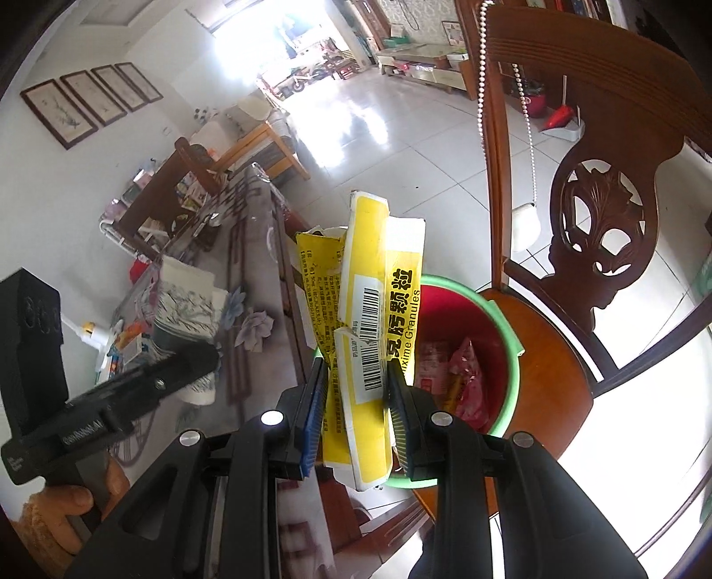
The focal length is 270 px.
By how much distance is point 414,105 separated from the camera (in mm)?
1954

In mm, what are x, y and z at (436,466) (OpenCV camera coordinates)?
(22, 46, 64)

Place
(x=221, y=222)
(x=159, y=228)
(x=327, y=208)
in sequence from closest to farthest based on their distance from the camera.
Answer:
(x=221, y=222) → (x=159, y=228) → (x=327, y=208)

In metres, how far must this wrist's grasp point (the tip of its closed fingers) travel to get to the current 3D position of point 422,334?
0.312

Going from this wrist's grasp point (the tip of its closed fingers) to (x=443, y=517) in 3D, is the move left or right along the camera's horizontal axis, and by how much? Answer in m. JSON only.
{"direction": "right", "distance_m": 0.017}

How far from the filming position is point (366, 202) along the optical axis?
0.341 feet

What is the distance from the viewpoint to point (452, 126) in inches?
61.48

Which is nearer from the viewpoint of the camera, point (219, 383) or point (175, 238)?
point (219, 383)

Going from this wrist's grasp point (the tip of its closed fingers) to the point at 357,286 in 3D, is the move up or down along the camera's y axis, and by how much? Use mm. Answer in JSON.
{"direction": "up", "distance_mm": 41}

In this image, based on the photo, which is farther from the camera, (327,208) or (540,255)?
(327,208)

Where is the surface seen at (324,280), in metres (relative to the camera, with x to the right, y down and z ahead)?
(-0.014, -0.009, 0.118)

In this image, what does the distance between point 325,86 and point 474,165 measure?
4.063 metres

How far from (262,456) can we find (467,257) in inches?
44.82

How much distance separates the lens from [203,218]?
0.628m

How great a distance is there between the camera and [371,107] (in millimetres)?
2297

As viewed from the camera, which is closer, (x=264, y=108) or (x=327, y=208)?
(x=327, y=208)

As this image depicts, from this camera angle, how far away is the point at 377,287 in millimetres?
102

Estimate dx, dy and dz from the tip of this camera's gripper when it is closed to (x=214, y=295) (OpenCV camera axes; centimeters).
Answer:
(-7.7, -3.9, 0.3)

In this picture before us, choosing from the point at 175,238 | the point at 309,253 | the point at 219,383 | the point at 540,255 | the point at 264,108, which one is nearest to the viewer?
the point at 309,253

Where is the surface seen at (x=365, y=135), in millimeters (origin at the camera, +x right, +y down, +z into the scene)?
(73, -1372, 1990)

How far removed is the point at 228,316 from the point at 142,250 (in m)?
0.715

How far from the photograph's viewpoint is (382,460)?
106 mm

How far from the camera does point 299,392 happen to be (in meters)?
0.092

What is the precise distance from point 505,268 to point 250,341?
467 millimetres

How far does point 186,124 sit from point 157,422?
128.76 inches

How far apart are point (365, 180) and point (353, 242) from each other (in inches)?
67.59

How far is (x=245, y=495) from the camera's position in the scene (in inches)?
1.81
